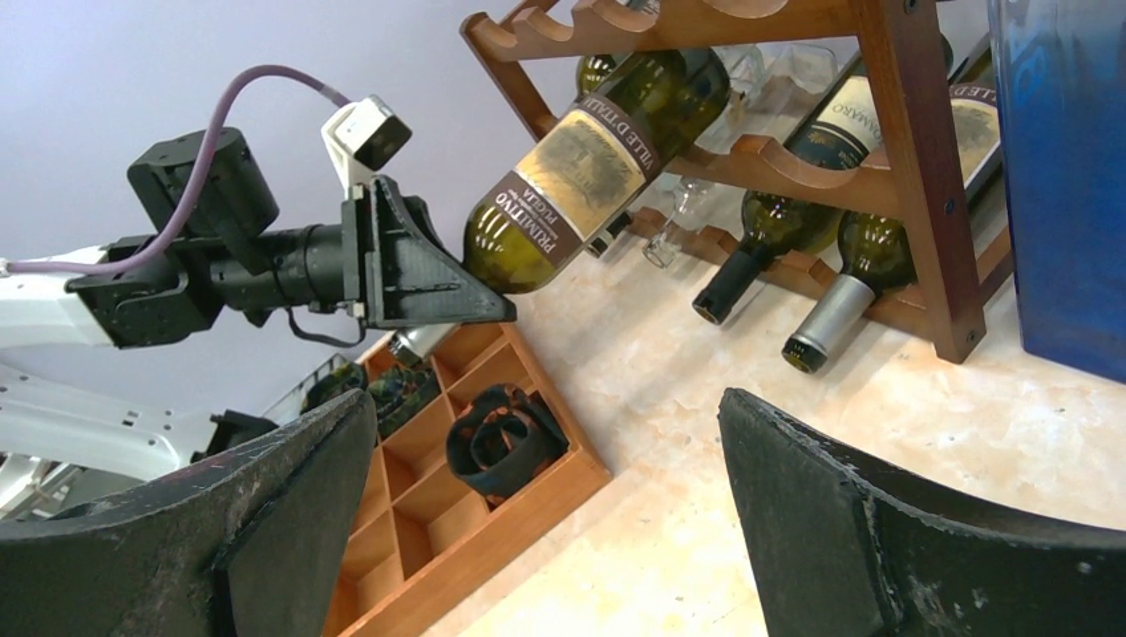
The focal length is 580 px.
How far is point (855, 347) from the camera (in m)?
0.41
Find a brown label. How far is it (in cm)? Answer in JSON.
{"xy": [592, 105], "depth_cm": 37.0}
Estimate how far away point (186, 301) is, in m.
0.39
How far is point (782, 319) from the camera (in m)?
0.46
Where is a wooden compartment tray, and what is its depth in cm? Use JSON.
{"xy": [436, 527], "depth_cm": 51.6}
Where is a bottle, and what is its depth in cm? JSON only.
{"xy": [878, 271], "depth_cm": 38.9}
